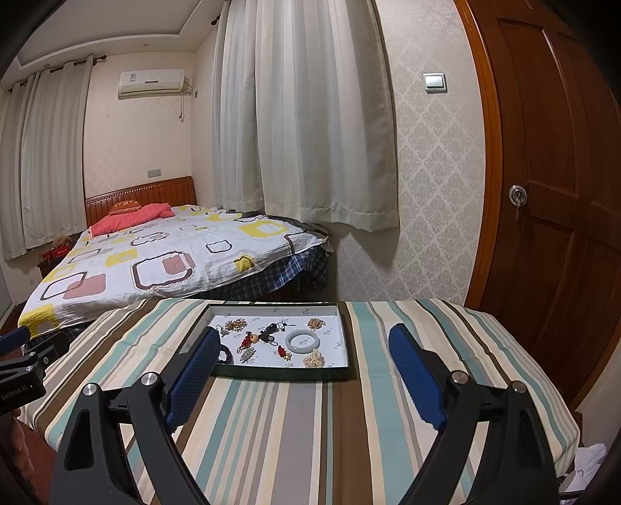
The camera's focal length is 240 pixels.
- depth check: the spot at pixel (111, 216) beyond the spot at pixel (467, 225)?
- yes
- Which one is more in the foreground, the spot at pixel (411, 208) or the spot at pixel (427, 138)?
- the spot at pixel (427, 138)
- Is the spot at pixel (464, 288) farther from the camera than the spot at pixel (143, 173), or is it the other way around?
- the spot at pixel (143, 173)
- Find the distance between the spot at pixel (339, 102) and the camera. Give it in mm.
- 811 mm
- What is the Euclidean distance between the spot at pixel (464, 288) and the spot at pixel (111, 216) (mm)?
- 2680 mm
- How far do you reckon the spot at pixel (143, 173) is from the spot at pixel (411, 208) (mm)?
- 2718 mm
